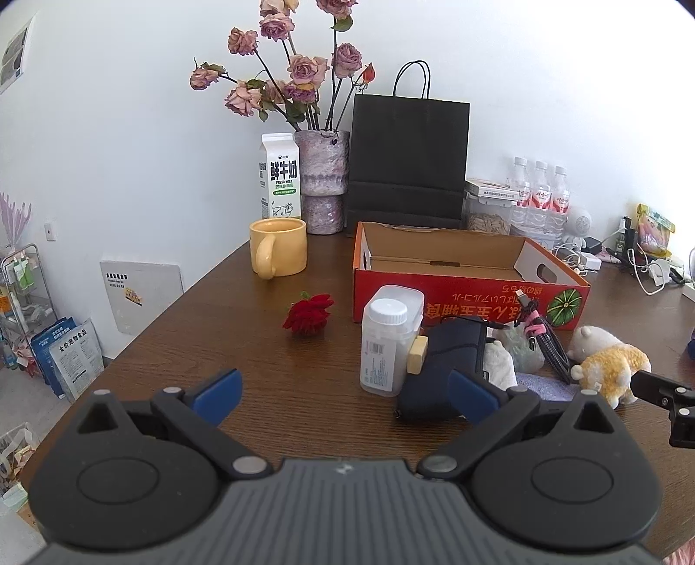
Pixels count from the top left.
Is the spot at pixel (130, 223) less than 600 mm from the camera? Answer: no
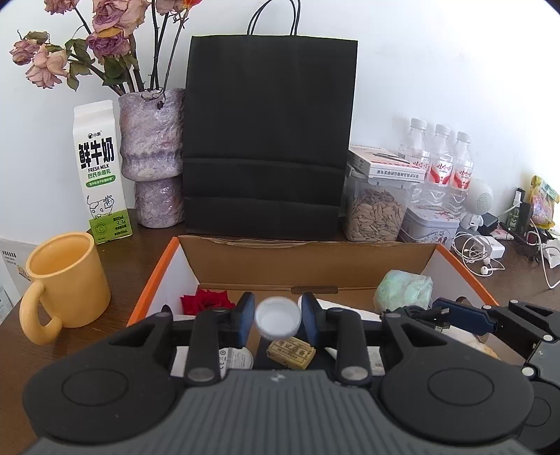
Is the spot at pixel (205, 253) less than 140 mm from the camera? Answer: no
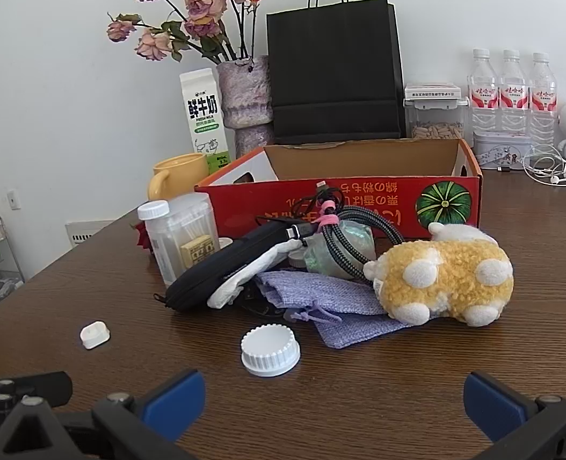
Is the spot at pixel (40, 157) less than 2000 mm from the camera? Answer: yes
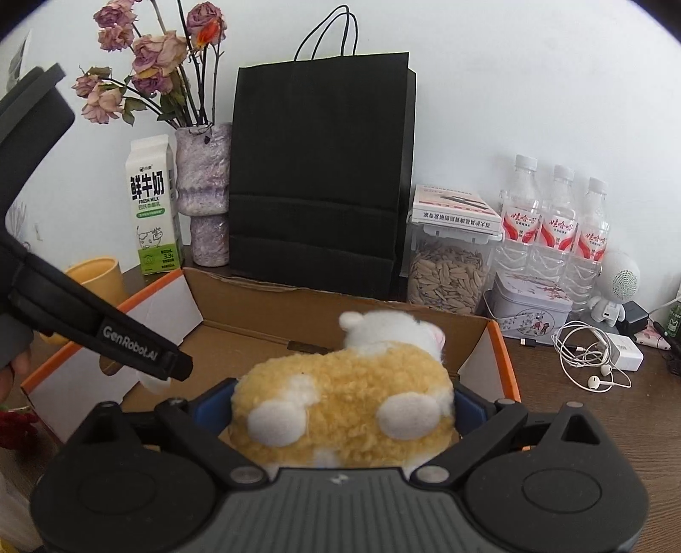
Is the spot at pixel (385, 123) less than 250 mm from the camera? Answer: no
